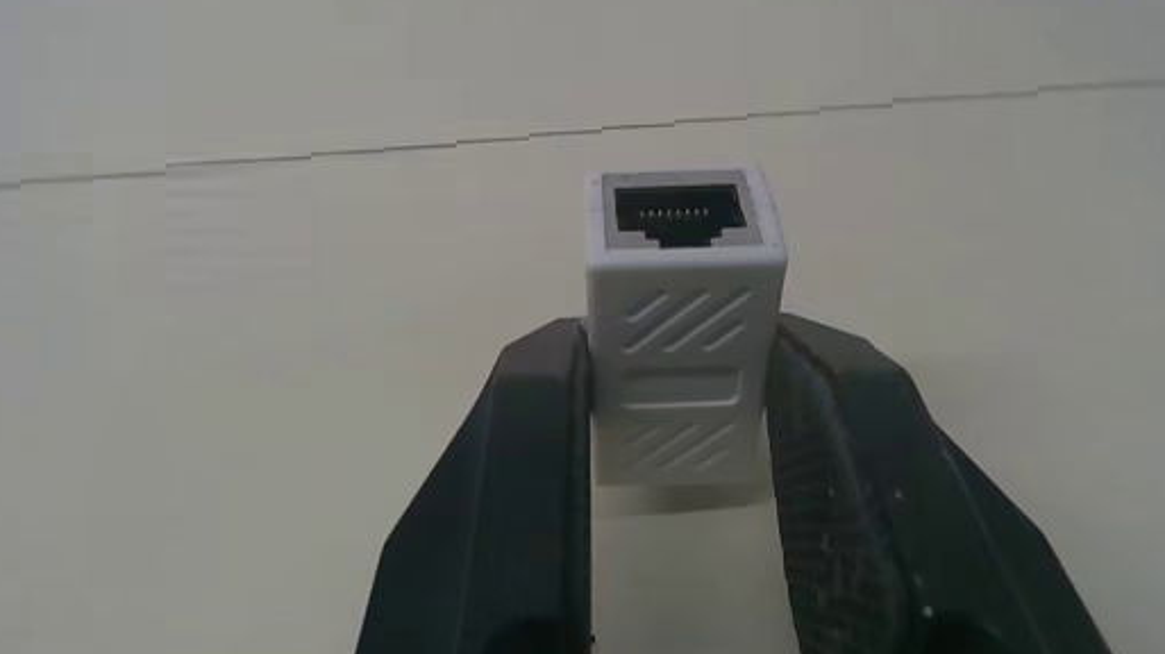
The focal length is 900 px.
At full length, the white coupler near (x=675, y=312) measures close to 0.04 m.
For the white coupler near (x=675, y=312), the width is 0.02 m.
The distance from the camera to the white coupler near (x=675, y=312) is 0.09 m.
